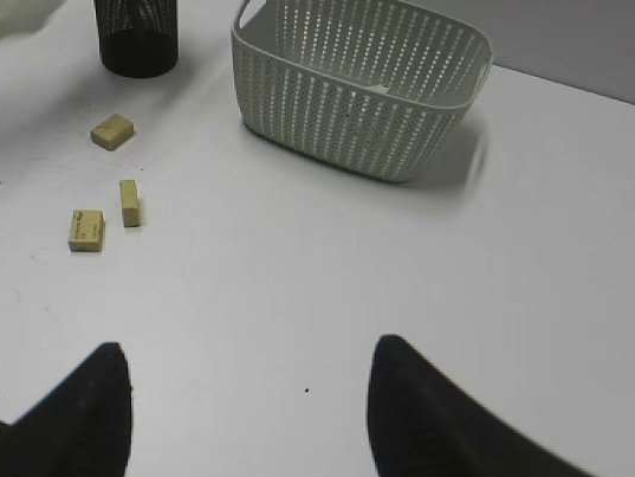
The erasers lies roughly 0.415 metres from the fingertips.
